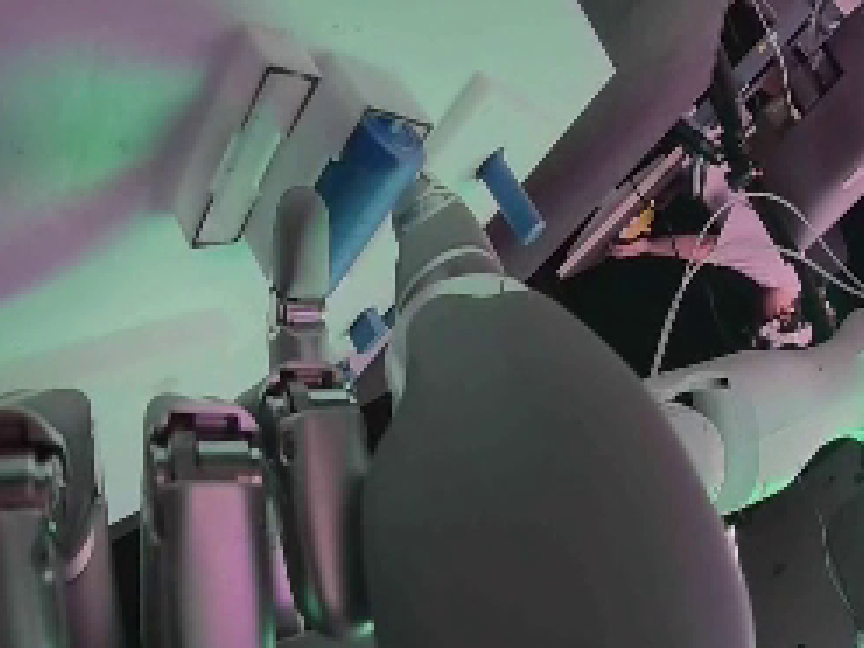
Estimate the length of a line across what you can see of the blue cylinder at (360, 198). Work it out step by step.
True size ≈ 2.3 cm
Edge pixels: (323, 171), (388, 219)
Size in the image = √((388 − 323)² + (219 − 171)²) = 81 px
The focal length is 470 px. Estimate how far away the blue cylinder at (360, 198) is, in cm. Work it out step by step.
Distance = focal length × true size ÷ size in the image = 470 × 2.3 ÷ 81 = 13.3 cm
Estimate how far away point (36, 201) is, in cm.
9.9
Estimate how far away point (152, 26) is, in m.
0.09
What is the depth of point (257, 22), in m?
0.11
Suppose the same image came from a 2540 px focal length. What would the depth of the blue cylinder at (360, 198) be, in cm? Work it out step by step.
Distance = focal length × true size ÷ size in the image = 2540 × 2.3 ÷ 81 = 72.1 cm
